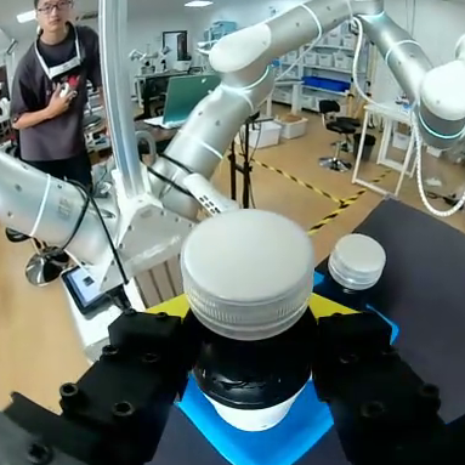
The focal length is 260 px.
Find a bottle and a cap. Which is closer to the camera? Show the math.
Bottle: at (357, 257), depth ≈ 16.4 cm
Cap: at (247, 257), depth ≈ 7.7 cm
Depths: 7.7 < 16.4
Answer: cap
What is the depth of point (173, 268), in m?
0.563
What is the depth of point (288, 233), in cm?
8.5
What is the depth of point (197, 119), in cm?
52.5
